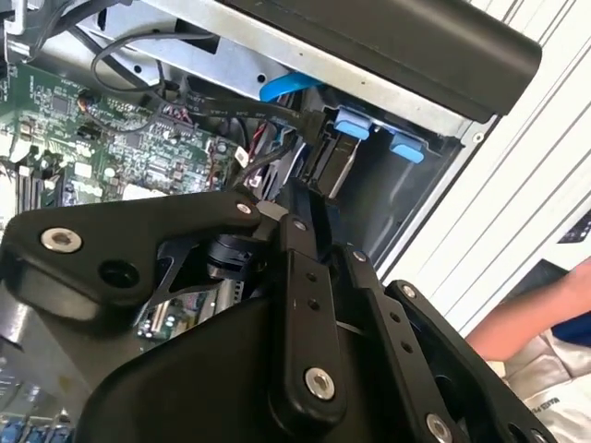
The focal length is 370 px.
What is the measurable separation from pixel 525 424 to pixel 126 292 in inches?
3.55

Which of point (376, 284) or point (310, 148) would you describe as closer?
point (376, 284)

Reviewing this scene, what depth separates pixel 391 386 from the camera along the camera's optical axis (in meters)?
0.075

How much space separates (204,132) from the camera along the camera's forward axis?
12.29 inches

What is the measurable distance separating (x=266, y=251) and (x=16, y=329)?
6.4 cm

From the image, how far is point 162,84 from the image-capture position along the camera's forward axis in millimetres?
284

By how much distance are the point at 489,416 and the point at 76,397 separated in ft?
0.276

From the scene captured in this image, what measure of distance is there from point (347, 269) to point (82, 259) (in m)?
0.076

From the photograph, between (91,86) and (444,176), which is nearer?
(444,176)

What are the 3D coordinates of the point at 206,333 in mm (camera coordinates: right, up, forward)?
(-18, -23, 74)

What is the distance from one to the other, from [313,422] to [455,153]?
151 mm

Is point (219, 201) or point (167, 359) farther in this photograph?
point (219, 201)

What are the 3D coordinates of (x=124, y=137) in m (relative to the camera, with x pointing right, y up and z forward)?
(-0.145, 0.071, 0.311)

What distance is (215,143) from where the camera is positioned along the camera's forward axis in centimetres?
31.7

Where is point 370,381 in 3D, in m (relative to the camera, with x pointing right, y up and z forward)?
(0.017, -0.036, 0.081)

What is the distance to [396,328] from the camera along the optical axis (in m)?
0.090

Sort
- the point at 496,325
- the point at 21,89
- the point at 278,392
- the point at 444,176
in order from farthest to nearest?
the point at 496,325 → the point at 21,89 → the point at 444,176 → the point at 278,392

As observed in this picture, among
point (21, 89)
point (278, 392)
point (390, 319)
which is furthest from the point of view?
point (21, 89)

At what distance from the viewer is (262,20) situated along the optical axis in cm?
13.8

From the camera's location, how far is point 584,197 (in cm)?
39.1

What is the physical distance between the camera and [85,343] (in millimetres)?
65

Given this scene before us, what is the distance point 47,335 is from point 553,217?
0.474 metres

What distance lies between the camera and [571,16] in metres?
0.287
